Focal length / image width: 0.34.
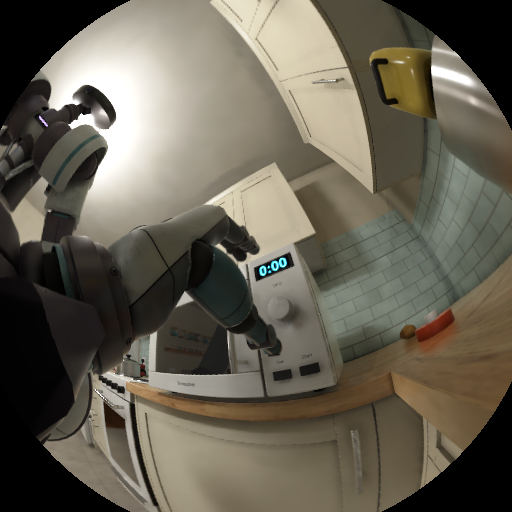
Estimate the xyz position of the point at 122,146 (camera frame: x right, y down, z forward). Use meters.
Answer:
(-1.149, -0.942, 0.945)

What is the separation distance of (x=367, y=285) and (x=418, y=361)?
747 mm

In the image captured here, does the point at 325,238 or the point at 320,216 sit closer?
the point at 325,238

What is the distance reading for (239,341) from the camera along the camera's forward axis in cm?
28.8

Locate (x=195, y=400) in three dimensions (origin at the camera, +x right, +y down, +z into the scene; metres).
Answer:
(-0.137, 0.328, 0.276)

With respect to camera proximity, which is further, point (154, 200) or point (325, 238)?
point (154, 200)

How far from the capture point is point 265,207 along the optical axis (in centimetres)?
97.6

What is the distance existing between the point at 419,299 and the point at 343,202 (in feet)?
2.749

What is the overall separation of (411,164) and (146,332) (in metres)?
0.901

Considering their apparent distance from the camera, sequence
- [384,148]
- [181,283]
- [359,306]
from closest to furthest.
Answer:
1. [181,283]
2. [384,148]
3. [359,306]

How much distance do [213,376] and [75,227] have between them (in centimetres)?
46.9

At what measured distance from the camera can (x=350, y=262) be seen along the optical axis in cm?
88.1

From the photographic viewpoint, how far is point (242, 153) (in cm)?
126.9

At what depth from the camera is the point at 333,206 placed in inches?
44.81

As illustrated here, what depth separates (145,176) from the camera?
123.6cm

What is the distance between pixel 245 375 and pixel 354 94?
73.9cm

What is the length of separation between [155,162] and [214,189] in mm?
621

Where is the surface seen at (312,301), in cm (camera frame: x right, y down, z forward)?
(9.2, 7.4, 26.4)

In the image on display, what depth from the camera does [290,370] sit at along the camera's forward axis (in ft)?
0.713

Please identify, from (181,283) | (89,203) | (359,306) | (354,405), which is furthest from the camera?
(89,203)

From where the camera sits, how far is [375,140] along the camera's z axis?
381mm

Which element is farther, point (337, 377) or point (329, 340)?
point (329, 340)

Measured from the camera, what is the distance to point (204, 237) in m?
0.106
